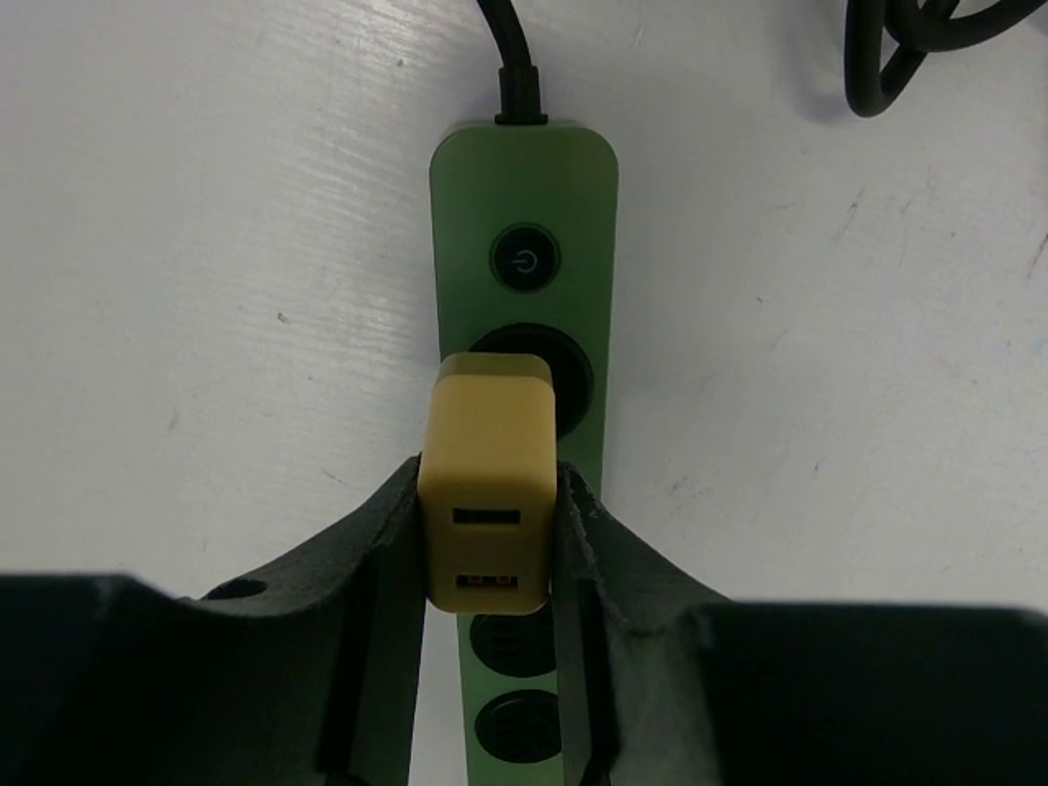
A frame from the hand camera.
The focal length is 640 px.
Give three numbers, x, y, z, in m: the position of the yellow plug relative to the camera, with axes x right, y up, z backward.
-0.006, -0.016, -0.120
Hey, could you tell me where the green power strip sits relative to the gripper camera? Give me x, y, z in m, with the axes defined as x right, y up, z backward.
0.001, 0.044, -0.155
